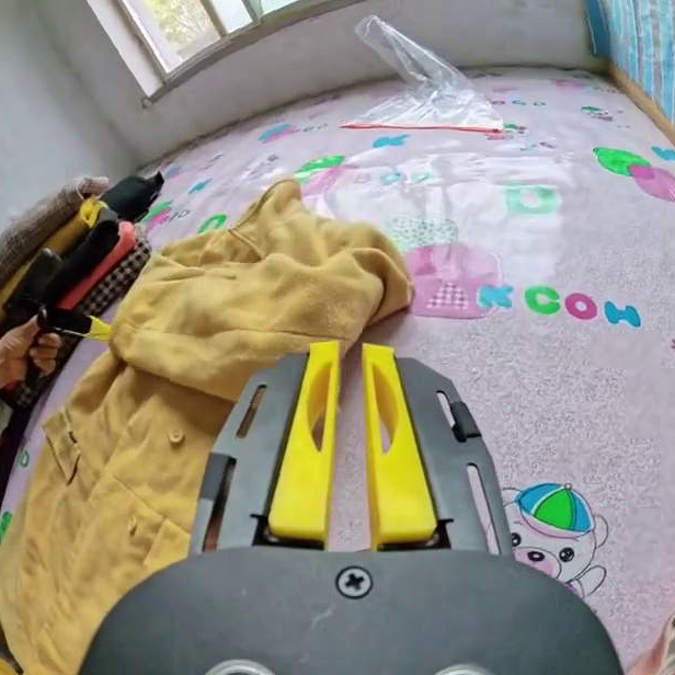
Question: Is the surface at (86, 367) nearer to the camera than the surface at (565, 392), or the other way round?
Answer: the surface at (565, 392)

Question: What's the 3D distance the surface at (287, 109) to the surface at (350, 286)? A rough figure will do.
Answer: about 169 cm

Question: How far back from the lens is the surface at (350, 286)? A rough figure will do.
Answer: about 34 cm

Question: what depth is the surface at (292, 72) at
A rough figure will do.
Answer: about 138 cm

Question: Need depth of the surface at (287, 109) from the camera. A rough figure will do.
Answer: about 145 cm

